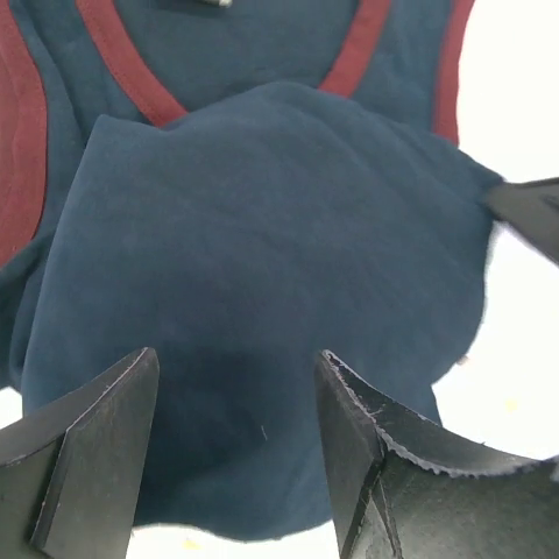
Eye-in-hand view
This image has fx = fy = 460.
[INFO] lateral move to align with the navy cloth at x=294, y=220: Right: 1 inch
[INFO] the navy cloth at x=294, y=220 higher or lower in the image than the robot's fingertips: Higher
